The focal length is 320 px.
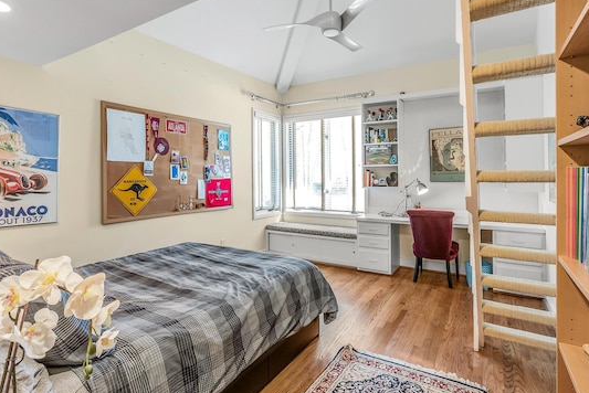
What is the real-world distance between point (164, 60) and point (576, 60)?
3591 millimetres

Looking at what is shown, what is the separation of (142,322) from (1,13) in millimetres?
1896

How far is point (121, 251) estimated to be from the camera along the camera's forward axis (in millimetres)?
3231

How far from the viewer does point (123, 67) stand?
3.19 m

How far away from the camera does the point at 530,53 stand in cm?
378

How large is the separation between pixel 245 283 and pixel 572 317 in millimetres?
1588

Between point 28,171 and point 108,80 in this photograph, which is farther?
point 108,80

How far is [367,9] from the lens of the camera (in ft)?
13.0

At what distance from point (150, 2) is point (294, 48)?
3132 millimetres

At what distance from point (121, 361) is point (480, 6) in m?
2.19

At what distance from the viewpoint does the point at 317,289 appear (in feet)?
8.12

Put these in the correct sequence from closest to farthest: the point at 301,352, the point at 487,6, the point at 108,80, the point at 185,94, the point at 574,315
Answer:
the point at 574,315 < the point at 487,6 < the point at 301,352 < the point at 108,80 < the point at 185,94

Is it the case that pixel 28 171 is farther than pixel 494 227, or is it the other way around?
pixel 494 227

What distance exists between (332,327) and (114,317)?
176cm

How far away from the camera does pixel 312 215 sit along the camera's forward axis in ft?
17.3

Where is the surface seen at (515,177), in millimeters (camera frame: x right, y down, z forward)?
(1160, -102, 1710)

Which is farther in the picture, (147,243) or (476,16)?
(147,243)

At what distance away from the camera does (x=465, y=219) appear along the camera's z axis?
13.4 ft

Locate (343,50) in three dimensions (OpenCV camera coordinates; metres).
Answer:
(0.68, -2.05, 4.50)

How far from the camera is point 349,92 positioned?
491 centimetres

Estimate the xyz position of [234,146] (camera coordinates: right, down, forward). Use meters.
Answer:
(-0.85, -0.71, 4.54)

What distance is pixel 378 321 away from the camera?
2842mm

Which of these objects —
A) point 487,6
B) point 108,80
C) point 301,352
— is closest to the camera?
point 487,6
